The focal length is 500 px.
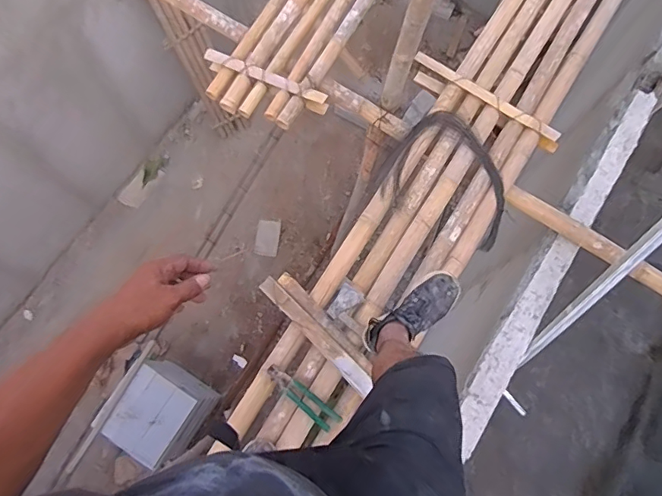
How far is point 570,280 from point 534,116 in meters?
0.54

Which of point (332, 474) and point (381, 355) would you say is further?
point (381, 355)

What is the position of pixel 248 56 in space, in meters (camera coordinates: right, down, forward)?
(-0.280, -0.651, 1.712)

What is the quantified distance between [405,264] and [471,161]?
0.40 meters

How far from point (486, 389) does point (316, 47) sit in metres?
1.23

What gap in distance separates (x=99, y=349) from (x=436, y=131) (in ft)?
4.37

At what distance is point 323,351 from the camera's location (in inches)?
56.39

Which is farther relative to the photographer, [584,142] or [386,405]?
[584,142]

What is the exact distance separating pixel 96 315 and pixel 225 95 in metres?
1.28

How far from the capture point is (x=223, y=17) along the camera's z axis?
71.05 inches

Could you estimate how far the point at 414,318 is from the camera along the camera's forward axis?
1222mm

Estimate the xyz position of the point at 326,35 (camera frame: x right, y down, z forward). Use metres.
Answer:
(-0.017, -0.714, 1.690)

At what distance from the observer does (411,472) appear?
0.66 metres

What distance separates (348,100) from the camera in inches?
67.03

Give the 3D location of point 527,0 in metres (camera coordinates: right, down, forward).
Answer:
(0.687, -0.867, 1.765)

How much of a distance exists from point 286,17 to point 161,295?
1.42 m

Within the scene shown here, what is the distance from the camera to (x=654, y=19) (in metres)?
2.32

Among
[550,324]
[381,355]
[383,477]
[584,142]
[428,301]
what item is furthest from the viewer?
[584,142]

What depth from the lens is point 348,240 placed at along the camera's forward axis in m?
1.54

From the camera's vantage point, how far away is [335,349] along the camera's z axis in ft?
4.70

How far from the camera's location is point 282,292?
1466mm

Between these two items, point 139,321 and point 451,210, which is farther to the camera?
point 451,210

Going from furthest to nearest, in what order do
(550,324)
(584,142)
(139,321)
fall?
(584,142) → (550,324) → (139,321)
